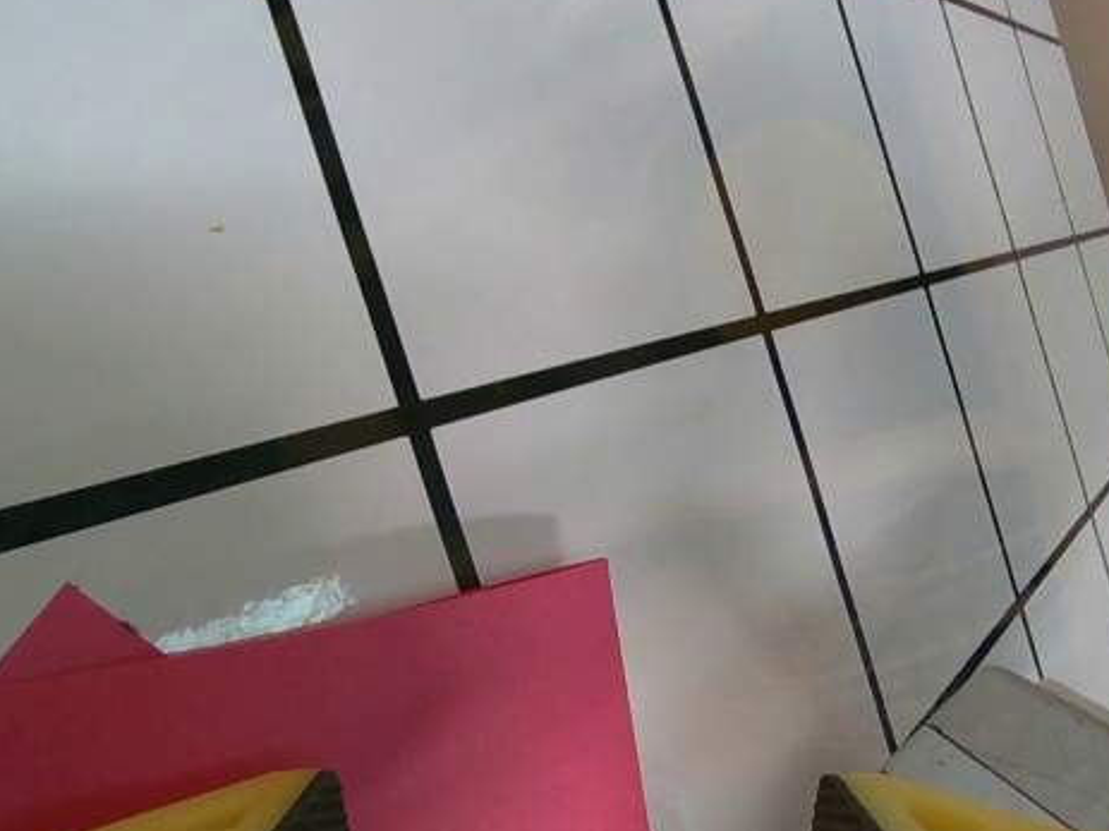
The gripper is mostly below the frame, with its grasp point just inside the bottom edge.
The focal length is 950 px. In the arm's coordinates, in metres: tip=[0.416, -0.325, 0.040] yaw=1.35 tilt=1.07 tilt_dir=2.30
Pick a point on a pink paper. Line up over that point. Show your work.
Pink paper: pixel (470, 726)
Where the gripper would land: (399, 812)
Offset right in the image: about 0.010 m
Offset up in the image: about 0.010 m
Image right, in the arm's axes = (cos(yaw), sin(yaw)) = (cos(1.35), sin(1.35)) = (0.219, 0.976)
Image up, in the arm's axes = (-sin(yaw), cos(yaw)) = (-0.976, 0.219)
Move = offset right * image right + offset up * image up = 0.010 * (0.219, 0.976) + 0.010 * (-0.976, 0.219) = (-0.008, 0.012) m
New position = tip + move = (0.416, -0.325) + (-0.008, 0.012) = (0.408, -0.313) m
Length of the move = sqrt((-0.008)^2 + 0.012^2) = 0.014 m
Lined up before the move (within 0.02 m)? 0.014 < 0.02, so yes
